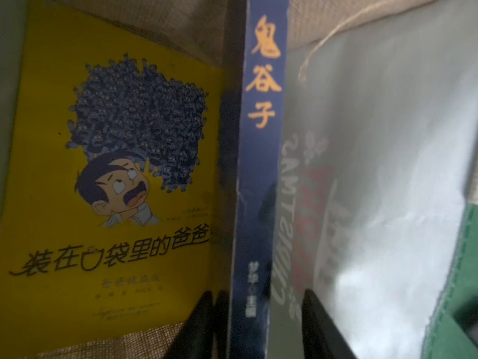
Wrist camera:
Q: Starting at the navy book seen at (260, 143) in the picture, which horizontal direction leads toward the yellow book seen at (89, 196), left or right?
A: left
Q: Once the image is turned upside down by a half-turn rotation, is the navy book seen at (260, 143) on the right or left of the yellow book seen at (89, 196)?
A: left
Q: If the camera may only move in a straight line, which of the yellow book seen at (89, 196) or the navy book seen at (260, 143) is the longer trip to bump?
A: the yellow book
